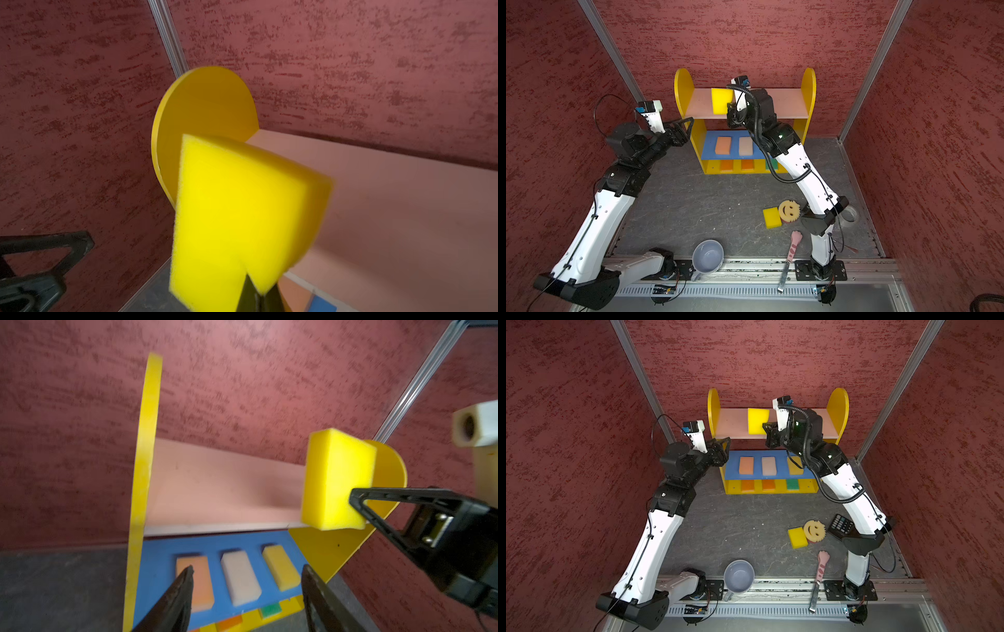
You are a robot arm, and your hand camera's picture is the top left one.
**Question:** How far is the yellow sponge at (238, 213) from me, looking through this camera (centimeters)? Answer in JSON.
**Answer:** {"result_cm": 8.7}

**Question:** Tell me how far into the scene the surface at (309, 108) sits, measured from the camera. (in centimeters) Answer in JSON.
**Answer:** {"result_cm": 45.0}

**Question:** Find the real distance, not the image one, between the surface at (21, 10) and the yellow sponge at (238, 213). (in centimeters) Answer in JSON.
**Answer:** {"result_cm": 58.3}

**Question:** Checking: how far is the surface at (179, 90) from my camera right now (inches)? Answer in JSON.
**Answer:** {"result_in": 10.0}

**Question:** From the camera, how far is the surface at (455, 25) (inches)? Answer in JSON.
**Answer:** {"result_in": 10.2}

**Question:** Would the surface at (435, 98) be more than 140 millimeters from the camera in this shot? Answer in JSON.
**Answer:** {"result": true}

